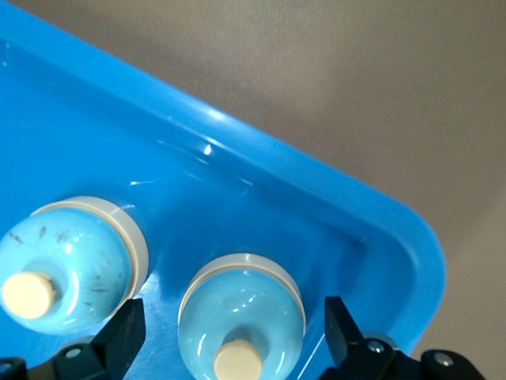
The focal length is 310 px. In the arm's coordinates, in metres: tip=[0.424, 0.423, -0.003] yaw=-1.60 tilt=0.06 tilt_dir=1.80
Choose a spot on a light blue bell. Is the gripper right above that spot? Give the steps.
Light blue bell: at (241, 321)
Spot straight below the gripper: (234, 302)
Error right in the picture ≈ 0.007 m
Error up in the picture ≈ 0.010 m (measured in the arm's xy plane; from this camera angle, the point appears below the landing spot)
Picture right, in the arm's axes = (cos(yaw), sin(yaw)) = (cos(-1.60), sin(-1.60)) = (-0.029, -1.000)
Picture up, in the arm's axes = (-sin(yaw), cos(yaw)) = (1.000, -0.029)
Move = error right × picture right + error up × picture up = 0.007 × (-0.029, -1.000) + 0.010 × (1.000, -0.029) = (0.010, -0.007) m
Target = tip + move = (0.424, 0.423) + (0.010, -0.007) = (0.434, 0.416) m
Distance to move = √(0.010² + (-0.007)²) = 0.012 m
Lined up (within 0.02 m)? 0.012 < 0.02, so yes
